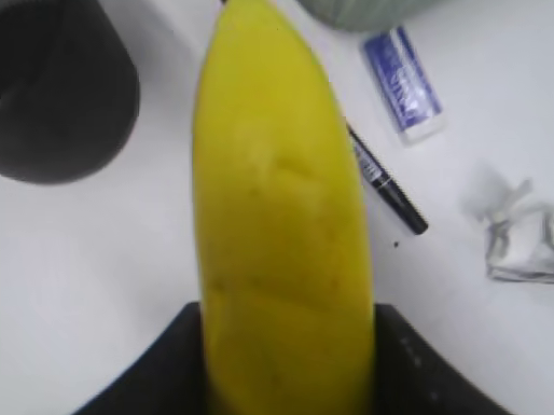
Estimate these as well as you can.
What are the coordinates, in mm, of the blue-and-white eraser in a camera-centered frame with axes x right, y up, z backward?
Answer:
[57, 42, -223]
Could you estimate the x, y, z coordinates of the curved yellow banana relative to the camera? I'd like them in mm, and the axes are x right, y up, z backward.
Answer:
[1, -7, -88]
